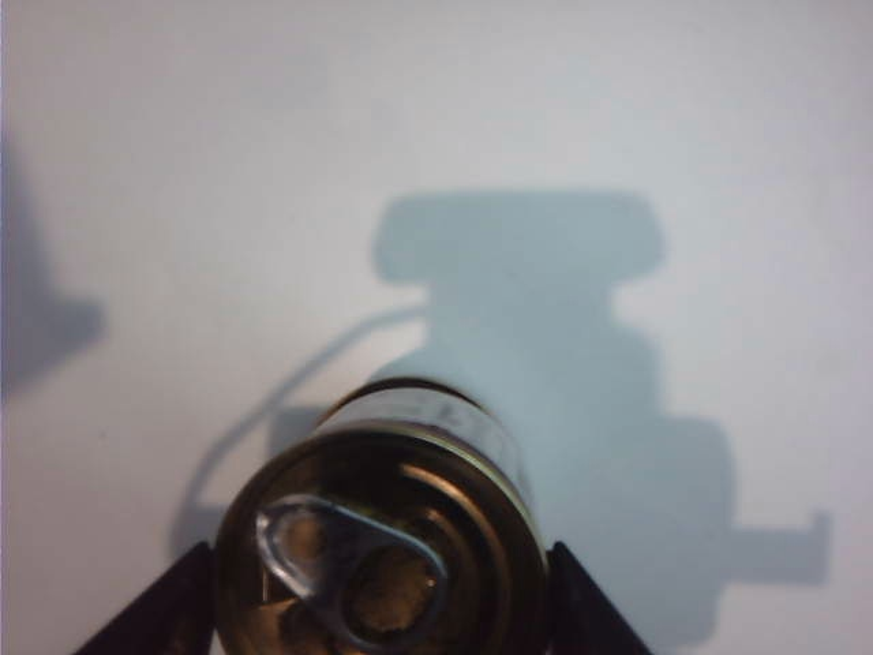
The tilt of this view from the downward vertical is 7 deg.
